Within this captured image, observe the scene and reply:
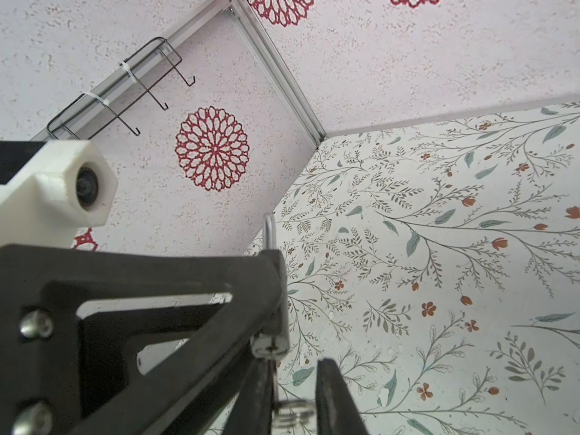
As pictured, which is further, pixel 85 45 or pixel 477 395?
pixel 85 45

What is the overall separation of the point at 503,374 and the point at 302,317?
242 millimetres

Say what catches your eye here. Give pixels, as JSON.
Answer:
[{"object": "key ring", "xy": [294, 409]}]

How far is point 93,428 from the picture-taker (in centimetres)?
7.0

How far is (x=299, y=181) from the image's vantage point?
2.298 feet

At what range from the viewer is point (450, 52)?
1.609 ft

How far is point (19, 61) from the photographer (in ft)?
1.516

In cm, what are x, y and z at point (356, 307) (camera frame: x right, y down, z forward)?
(8.6, 10.8, 40.2)

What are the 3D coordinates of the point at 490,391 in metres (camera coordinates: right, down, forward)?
(0.173, 0.139, 0.270)

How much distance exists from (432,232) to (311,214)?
0.778 ft

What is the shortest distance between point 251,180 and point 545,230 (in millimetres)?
555

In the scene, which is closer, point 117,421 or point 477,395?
point 117,421

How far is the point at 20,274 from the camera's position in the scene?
8.2 cm

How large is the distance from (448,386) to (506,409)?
1.80 inches

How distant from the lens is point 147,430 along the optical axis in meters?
0.075

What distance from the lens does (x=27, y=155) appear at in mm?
135

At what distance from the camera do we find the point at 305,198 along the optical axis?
0.639 meters

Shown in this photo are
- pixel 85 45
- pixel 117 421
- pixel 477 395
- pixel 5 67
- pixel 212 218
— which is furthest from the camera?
pixel 212 218
